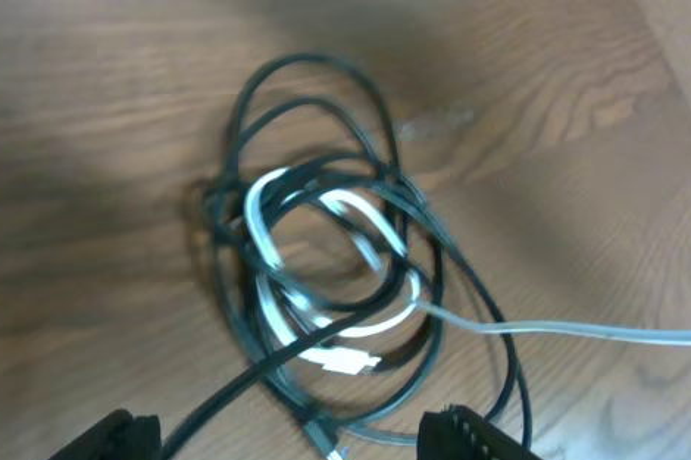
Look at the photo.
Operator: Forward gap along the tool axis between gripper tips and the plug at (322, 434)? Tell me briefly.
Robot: I'd say 8.7 centimeters.
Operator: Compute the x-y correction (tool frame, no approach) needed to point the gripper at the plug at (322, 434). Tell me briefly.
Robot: It needs 1.6 centimeters right and 8.9 centimeters down.
